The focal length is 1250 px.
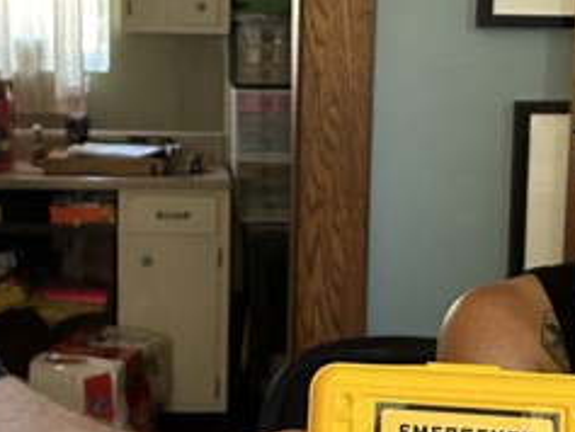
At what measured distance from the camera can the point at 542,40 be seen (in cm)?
214

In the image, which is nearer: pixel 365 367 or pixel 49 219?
pixel 365 367

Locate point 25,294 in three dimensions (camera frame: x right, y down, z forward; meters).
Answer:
(-0.90, 0.27, 4.27)

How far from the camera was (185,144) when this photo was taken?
4809 millimetres

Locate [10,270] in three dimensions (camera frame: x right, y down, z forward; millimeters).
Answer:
(-944, 185, 4261)

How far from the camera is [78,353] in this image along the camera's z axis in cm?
389

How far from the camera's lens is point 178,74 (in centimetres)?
479

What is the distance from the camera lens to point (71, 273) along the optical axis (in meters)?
4.46

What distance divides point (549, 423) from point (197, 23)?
380 cm

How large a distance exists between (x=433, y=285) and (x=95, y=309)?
225 centimetres

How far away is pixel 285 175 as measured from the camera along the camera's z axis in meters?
4.27

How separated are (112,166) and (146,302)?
468mm

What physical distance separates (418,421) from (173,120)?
3.97 m

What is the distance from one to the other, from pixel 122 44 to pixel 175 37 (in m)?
0.21

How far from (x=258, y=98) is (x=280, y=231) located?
1.66 feet

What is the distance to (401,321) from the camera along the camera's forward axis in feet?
7.31

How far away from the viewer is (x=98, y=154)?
4251mm

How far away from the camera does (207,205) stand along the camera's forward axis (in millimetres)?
4078

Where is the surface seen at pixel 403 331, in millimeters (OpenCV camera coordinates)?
(207, 204, 2235)
